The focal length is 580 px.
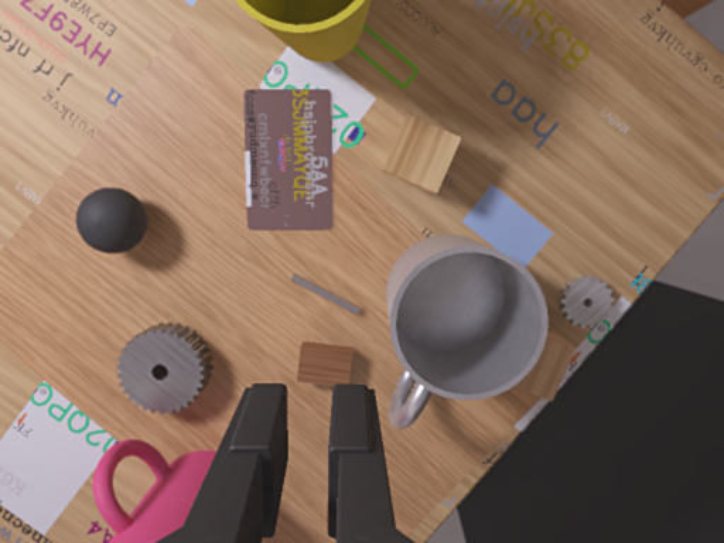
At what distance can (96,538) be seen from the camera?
39.6 cm

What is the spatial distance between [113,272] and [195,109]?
116 mm

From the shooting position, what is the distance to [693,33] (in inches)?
13.62

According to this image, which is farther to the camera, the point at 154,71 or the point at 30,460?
the point at 30,460

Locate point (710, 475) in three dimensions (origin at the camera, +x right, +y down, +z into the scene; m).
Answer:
(0.419, 0.245, 0.697)

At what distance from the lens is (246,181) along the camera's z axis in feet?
1.187

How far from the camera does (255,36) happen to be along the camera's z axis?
13.84 inches

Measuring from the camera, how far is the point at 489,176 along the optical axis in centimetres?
35.9

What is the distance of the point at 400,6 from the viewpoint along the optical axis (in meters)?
0.348

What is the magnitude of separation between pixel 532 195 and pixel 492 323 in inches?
3.27

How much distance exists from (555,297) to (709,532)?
0.472m

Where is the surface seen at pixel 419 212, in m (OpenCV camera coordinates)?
(0.036, -0.037, 0.363)

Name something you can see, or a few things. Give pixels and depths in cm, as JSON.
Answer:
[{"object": "block", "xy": [324, 364], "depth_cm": 36.3}, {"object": "card", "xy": [289, 159], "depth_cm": 35.9}, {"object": "gear", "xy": [154, 378], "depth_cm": 35.8}, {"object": "cube", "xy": [422, 154], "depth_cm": 32.6}, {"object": "mug", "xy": [460, 323], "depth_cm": 36.7}, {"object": "ball", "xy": [112, 221], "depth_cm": 32.9}]

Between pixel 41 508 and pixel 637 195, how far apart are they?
44.1cm

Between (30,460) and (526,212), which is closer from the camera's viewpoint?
(526,212)

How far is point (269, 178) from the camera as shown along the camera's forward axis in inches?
14.22

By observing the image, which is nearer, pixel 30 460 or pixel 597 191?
pixel 597 191

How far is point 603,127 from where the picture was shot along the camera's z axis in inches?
13.94
